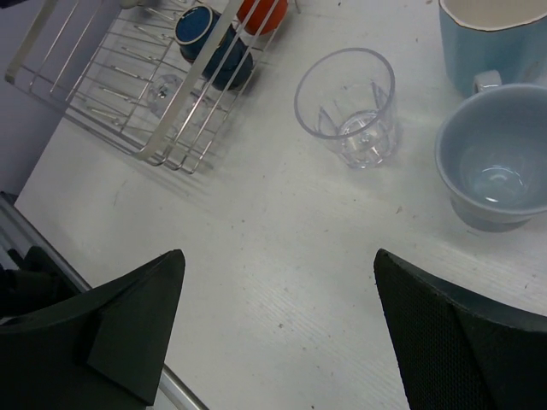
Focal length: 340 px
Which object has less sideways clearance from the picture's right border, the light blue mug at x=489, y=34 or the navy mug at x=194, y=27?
the light blue mug

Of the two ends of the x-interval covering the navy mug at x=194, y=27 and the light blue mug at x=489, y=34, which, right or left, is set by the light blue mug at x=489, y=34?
right

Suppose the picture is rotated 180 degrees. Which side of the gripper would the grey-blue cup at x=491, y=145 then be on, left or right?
left

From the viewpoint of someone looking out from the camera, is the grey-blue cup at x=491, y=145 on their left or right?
right

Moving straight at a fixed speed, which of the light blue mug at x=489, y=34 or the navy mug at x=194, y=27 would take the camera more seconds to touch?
the navy mug

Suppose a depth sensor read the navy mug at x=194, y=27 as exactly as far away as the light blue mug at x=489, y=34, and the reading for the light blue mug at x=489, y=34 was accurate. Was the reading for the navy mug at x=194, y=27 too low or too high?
too low

